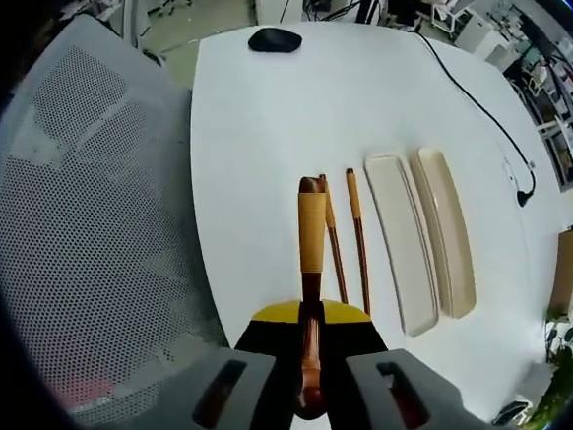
dist pixel (344,81) to the wooden utensil located at (310,245) ... 295 millimeters.
the wooden utensil located at (310,245) or pixel (189,188) nearer camera ... The wooden utensil located at (310,245).
camera depth of pixel (344,81) ... 279 millimeters.
pixel (347,40) vs pixel (167,234) closest ... Pixel (167,234).
camera-to-pixel (465,294) distance ... 183 millimeters.
